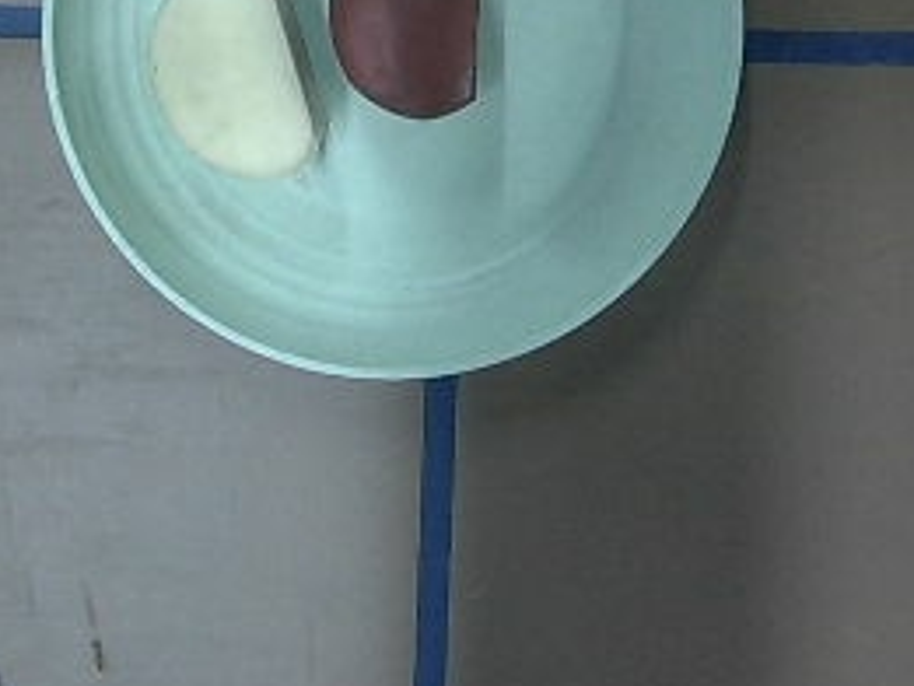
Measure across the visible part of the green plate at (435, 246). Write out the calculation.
Physical span ≈ 20.0 cm
Edge pixels: (43, 29), (740, 29)
Span in pixels = 740 - 43 = 697 px
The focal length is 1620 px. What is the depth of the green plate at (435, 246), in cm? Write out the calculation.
Depth = focal length * physical span / span in pixels = 1620 * 20.0 / 697 = 46.5 cm
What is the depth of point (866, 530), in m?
0.497
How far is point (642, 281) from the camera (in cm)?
49.3
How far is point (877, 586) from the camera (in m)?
0.498
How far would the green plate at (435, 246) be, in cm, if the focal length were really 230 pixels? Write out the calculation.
Depth = focal length * physical span / span in pixels = 230 * 20.0 / 697 = 6.6 cm
